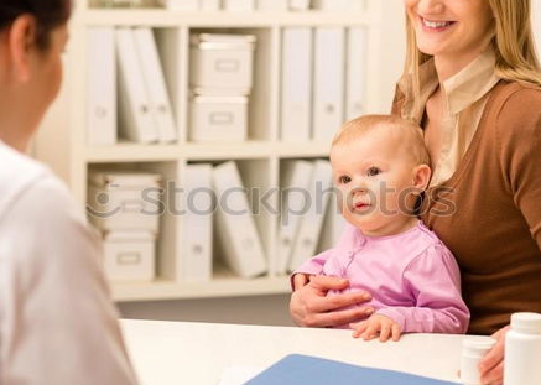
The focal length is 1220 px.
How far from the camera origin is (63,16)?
4.25 ft

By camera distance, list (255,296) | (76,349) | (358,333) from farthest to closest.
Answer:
(255,296)
(358,333)
(76,349)

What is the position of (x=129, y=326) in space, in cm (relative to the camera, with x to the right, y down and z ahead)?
(-23, 22, 203)

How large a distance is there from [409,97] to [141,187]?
4.77 ft

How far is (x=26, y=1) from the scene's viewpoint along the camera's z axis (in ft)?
4.06

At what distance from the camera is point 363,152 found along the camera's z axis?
2.13 m

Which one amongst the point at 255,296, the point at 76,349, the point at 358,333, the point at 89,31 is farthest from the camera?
the point at 255,296

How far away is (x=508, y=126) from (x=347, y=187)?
301 mm

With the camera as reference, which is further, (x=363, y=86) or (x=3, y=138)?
(x=363, y=86)

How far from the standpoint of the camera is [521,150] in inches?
78.6

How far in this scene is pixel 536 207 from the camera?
198cm

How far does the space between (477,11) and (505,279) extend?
0.46 m

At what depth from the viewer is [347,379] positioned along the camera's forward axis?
5.51 ft

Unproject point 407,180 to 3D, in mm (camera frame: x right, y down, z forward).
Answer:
(241, -22, 2143)

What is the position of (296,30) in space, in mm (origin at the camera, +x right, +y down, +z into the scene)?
(78, -485, 3651)

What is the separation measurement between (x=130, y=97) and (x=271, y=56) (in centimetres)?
44

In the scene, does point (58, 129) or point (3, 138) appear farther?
point (58, 129)

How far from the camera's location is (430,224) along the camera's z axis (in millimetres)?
2170

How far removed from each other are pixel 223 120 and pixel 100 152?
0.39m

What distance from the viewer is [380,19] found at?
3.73 m

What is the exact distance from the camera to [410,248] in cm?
209

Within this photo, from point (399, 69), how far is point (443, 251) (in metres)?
2.27
